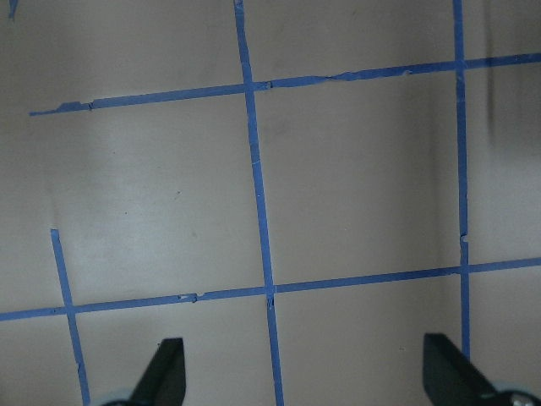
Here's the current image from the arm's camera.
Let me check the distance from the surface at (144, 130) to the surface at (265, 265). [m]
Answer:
0.210 metres.
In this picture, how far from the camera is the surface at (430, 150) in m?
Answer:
0.455 metres.
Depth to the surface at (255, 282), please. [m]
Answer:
0.479 metres.
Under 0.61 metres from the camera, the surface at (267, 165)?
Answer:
Yes.
